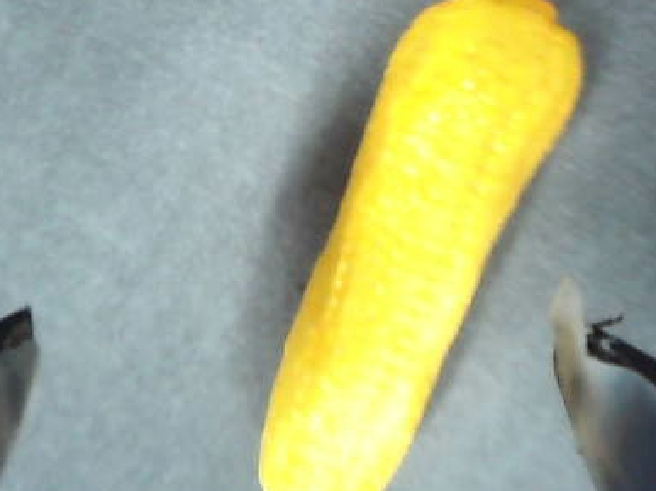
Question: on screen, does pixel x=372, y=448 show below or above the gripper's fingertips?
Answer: below

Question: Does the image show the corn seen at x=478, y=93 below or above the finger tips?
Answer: above

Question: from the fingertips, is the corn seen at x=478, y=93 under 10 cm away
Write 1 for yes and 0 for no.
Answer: 1

